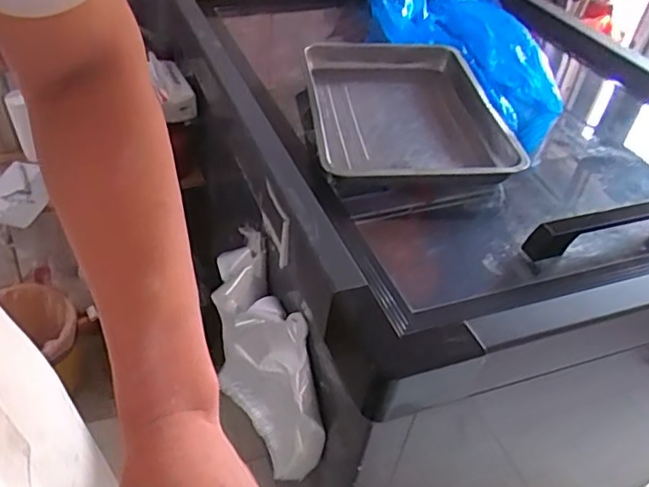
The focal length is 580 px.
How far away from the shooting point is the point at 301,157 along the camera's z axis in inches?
32.92

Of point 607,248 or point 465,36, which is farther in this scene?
point 465,36

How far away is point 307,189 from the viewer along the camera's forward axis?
2.450 feet

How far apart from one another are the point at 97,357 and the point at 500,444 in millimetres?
1014

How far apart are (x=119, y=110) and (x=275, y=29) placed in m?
1.64

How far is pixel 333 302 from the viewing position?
64.3 centimetres

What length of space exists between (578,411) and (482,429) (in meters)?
0.29

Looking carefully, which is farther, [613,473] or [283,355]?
[613,473]

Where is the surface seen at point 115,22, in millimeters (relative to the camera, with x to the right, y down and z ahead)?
(-130, -138, 355)

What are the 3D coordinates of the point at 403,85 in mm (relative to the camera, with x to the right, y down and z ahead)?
(137, -275, 1031)

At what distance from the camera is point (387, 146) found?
2.948 feet

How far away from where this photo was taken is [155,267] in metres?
0.37

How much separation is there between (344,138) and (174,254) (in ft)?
1.85

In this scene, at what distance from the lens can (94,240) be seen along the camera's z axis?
0.36 metres

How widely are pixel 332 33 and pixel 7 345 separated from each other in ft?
4.66

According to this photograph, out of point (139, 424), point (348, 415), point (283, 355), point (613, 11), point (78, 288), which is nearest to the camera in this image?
point (139, 424)

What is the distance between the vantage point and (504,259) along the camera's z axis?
0.75 meters

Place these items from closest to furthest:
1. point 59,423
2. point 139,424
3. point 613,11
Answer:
point 139,424
point 59,423
point 613,11

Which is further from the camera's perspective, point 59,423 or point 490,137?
point 490,137

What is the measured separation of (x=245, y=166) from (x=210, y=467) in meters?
0.64

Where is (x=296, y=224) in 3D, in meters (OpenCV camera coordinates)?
(-0.034, -0.024, 0.714)

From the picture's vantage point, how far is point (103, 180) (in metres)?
0.36

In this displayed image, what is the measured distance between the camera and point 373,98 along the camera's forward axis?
995 mm
